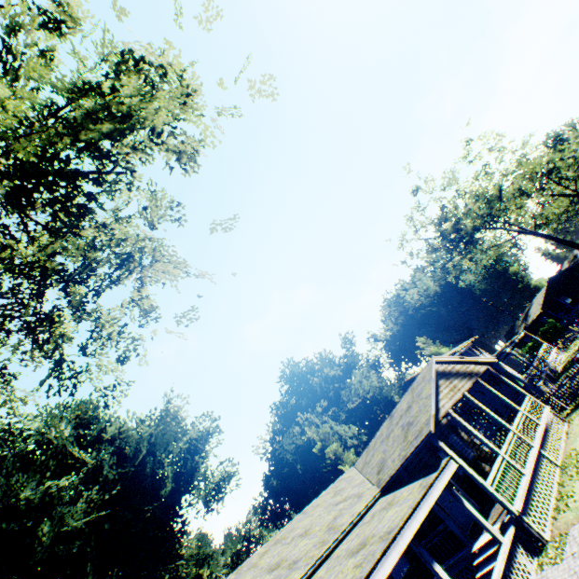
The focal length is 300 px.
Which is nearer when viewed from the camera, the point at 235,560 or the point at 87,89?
the point at 87,89

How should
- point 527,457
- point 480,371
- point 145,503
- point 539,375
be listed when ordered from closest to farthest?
1. point 527,457
2. point 480,371
3. point 539,375
4. point 145,503

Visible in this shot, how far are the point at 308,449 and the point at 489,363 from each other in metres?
33.0

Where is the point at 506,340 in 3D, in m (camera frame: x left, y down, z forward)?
(-46.60, 11.10, 64.38)

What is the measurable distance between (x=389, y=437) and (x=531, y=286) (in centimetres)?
8035

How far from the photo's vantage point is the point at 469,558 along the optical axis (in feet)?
38.5

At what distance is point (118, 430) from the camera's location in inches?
1353

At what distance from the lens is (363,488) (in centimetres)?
1516

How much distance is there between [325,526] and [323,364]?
44612mm

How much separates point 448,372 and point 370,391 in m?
29.8

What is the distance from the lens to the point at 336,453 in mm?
37557

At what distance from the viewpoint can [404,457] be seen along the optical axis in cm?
1275

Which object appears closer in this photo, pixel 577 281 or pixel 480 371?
pixel 480 371

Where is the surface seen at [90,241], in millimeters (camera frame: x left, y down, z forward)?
(5999, -1451, 8967)

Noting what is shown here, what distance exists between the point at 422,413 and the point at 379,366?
4092cm

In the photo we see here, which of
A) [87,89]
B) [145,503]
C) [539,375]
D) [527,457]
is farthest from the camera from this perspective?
[145,503]

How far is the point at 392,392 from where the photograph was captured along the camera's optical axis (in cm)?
4871

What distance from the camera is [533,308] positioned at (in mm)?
60840

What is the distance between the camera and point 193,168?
32.2ft

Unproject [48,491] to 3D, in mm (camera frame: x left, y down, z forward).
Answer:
(23967, 20150, 29332)

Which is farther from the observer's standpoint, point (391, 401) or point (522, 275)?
point (522, 275)

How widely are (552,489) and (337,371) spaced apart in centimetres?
4146

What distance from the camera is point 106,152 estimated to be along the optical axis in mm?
8794
